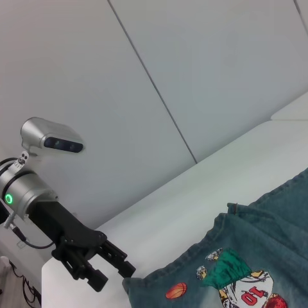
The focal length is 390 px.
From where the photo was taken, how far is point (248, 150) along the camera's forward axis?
0.804 metres

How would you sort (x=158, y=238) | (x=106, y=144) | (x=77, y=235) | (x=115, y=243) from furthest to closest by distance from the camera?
(x=106, y=144)
(x=115, y=243)
(x=158, y=238)
(x=77, y=235)

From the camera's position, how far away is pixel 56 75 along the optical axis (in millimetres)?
789

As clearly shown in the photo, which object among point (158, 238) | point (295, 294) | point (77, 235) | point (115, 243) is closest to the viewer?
point (295, 294)

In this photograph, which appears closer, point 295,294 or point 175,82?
point 295,294

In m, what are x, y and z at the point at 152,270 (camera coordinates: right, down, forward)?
(-0.002, 0.167, 0.562)

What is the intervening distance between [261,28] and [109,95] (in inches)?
15.12

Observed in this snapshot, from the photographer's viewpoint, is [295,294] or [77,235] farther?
[77,235]

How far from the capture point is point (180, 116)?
877 mm

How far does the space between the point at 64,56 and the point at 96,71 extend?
0.068 m

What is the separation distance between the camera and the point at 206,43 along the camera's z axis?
0.861m

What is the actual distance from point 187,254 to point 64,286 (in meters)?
0.247

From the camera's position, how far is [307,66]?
93.9 centimetres

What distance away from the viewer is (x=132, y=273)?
0.541 metres

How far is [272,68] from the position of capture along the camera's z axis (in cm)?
91.5

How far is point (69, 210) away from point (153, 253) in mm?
302

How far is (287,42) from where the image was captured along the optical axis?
91.3cm

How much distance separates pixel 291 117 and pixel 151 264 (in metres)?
0.474

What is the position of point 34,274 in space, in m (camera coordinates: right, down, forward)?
(-0.443, 0.450, 1.477)

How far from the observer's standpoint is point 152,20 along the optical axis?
32.34 inches

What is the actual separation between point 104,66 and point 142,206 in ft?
0.991

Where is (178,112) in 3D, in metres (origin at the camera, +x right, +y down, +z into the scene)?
(0.056, -0.093, 0.874)

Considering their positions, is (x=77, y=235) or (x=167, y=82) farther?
(x=167, y=82)
